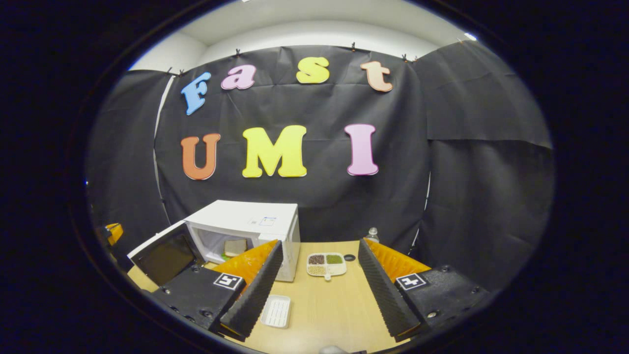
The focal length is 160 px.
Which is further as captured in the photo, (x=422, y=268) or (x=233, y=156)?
(x=233, y=156)

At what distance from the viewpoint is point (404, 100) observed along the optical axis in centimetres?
74.5

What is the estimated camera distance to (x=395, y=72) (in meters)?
0.709

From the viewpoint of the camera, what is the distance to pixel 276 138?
811 millimetres

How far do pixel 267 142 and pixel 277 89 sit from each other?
370 millimetres

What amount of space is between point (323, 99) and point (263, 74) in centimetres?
42.9

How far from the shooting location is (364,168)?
828 mm

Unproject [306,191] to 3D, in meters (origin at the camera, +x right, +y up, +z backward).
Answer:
(-0.050, -0.065, -0.856)

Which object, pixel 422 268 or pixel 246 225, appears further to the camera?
pixel 246 225

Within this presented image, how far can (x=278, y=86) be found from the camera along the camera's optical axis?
29.40 inches

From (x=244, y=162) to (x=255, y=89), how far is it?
0.505m

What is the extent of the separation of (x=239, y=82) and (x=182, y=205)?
1045 mm

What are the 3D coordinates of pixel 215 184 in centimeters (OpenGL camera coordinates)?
(-61.8, -2.6, -82.8)

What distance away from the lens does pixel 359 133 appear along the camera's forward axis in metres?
0.802

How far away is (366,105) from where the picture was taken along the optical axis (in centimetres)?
77.9

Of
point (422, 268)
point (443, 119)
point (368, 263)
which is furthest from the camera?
point (443, 119)

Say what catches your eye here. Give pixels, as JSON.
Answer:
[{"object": "tabletop", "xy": [334, 305]}, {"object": "small white tray", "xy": [276, 311]}]

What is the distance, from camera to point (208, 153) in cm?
79.6
